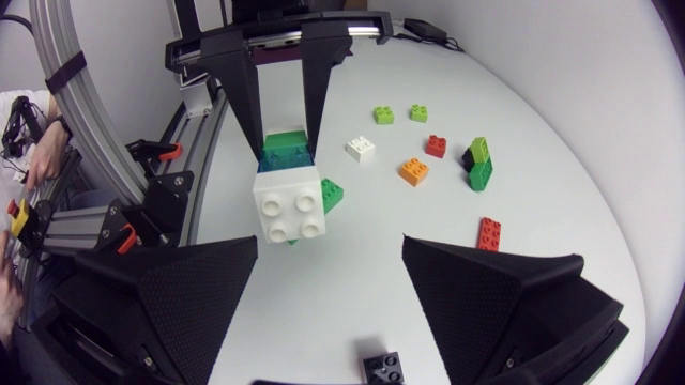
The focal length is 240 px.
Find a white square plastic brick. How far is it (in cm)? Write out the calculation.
Pixel: (286, 190)
Endpoints: (284, 170), (294, 239)
Size in the image = sqrt((294 - 284)^2 + (239 - 170)^2) = 70 px
Real size: about 3.4 cm
Distance from the camera = focal length * real size / size in the image = 240 * 3.4 / 70 = 11.7 cm
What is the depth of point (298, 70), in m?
0.611
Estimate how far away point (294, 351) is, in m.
0.199
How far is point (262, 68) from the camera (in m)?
0.625
